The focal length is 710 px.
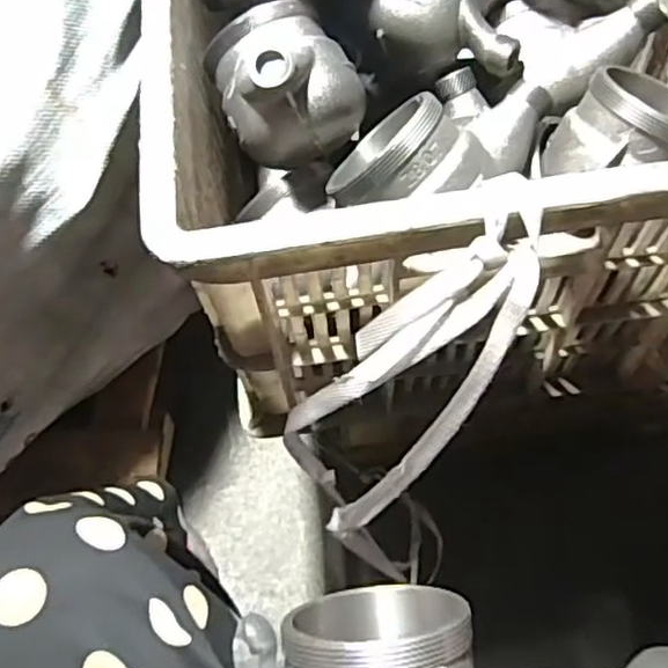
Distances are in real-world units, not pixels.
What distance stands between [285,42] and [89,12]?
0.561 ft

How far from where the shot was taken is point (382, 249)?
31.6cm

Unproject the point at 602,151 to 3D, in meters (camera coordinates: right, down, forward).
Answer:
(0.144, -0.098, 0.368)

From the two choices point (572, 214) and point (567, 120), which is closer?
point (572, 214)

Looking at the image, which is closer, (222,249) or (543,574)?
(222,249)

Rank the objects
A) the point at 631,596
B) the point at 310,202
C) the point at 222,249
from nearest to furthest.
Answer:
the point at 222,249 < the point at 310,202 < the point at 631,596

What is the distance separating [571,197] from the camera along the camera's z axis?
296 mm

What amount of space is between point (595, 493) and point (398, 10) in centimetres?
60.3

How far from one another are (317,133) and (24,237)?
8.79 inches

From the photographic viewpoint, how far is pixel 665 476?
0.82 meters

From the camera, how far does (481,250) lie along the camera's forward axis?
0.957 feet

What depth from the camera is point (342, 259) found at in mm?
315

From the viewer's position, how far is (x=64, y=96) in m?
0.47

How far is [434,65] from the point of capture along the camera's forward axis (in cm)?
44.0

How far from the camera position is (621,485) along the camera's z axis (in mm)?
821

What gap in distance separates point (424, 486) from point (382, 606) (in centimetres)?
49.8

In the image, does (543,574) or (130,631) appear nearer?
(130,631)

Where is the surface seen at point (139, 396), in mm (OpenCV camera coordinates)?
(-207, 62, 783)

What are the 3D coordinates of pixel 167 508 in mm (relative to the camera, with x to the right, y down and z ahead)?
(-142, 144, 639)

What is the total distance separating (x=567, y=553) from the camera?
31.61 inches

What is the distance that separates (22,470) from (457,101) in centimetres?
56.2

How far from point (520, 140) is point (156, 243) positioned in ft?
0.70

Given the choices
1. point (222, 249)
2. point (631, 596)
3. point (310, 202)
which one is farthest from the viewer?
point (631, 596)
